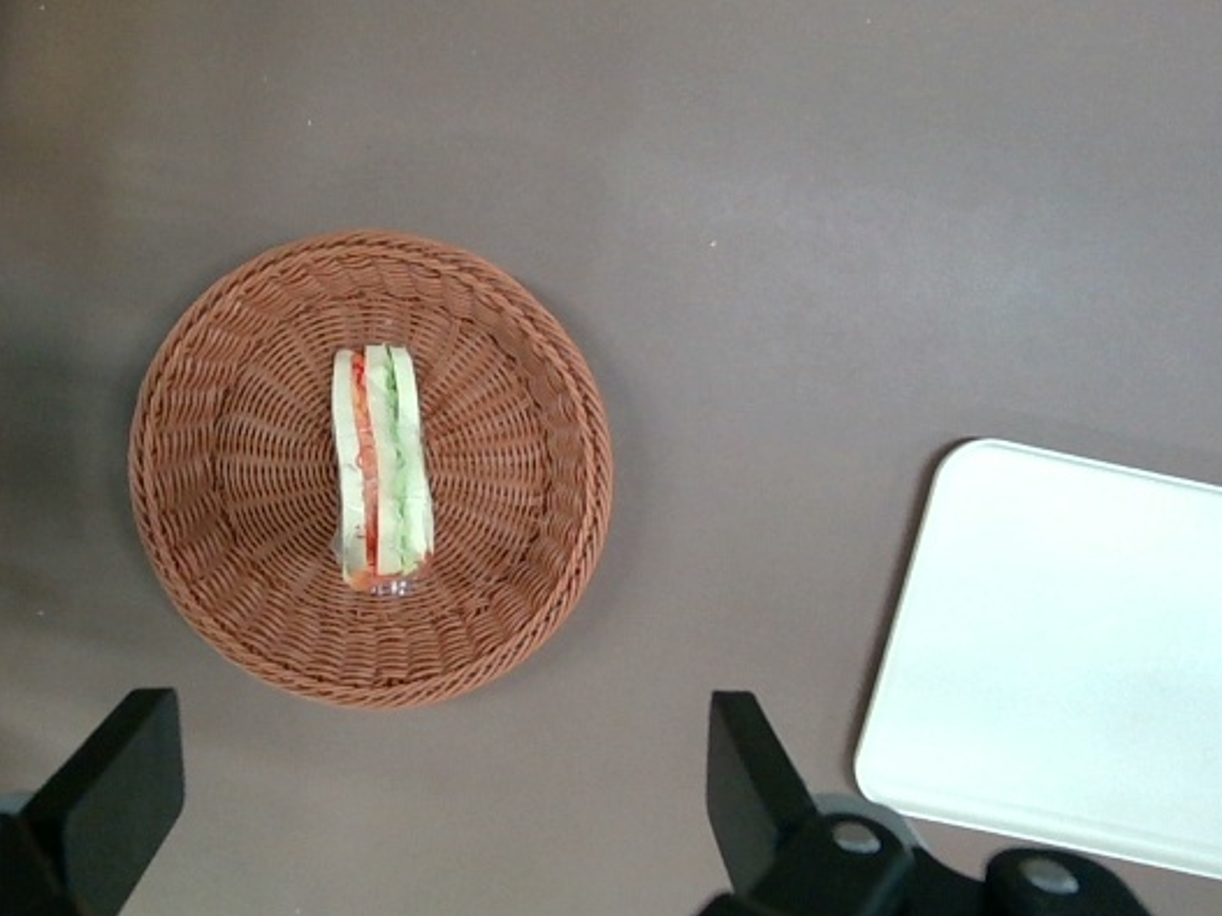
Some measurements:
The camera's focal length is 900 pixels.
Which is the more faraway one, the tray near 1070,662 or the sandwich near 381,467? the tray
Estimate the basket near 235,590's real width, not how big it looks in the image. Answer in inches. 11.5 inches
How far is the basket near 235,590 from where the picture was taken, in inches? 22.8 inches
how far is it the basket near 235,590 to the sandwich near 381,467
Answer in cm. 15.3 centimetres
